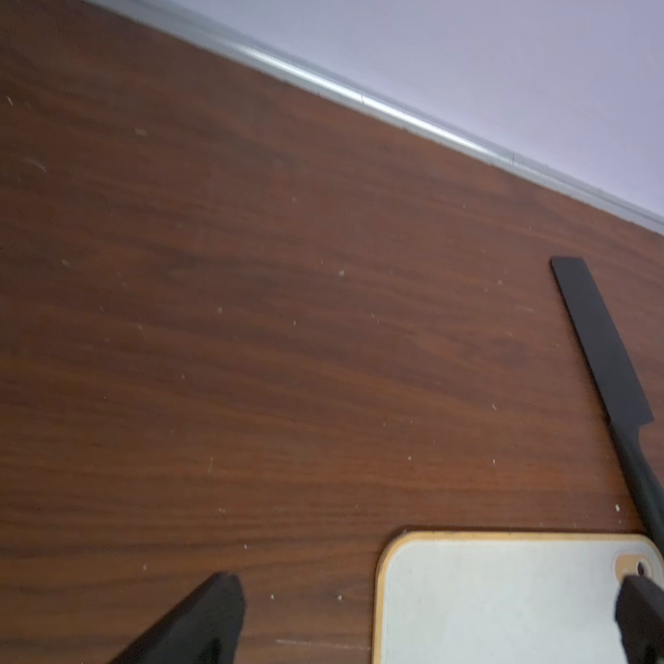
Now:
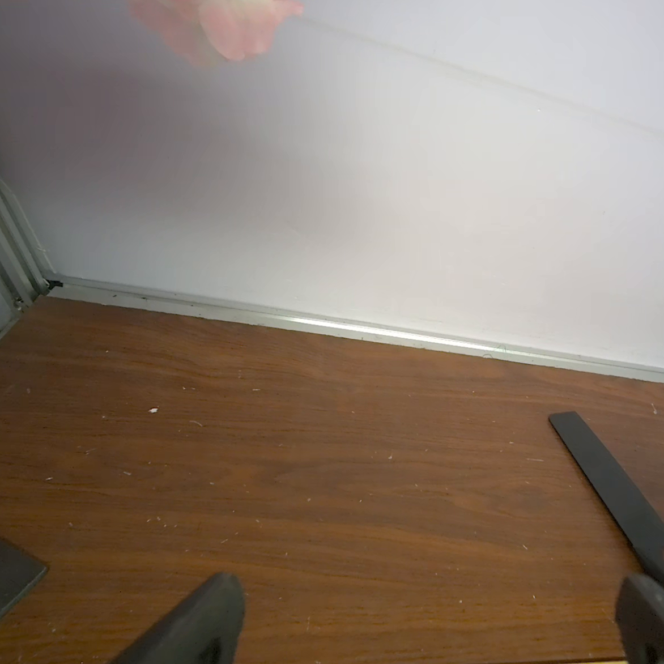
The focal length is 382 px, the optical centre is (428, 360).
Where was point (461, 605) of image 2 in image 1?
[409, 461]
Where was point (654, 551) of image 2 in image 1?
[630, 429]
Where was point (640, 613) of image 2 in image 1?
on the gripper
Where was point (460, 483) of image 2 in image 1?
[430, 321]
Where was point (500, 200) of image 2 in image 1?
out of view
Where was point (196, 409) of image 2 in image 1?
[33, 142]
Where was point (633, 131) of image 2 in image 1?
out of view
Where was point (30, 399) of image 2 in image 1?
out of view
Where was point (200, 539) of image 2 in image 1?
[45, 339]
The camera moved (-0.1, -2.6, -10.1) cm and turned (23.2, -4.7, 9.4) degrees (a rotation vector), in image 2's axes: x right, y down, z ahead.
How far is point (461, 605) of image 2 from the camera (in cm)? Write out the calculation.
Match in image 1: (409, 461)
Lens distortion: small, but non-square pixels can throw off triangulation
Estimated depth ≈ 32.0 cm
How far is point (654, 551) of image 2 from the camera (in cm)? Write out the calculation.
Match in image 1: (630, 429)
Lens distortion: small, but non-square pixels can throw off triangulation
Estimated depth ≈ 38.7 cm
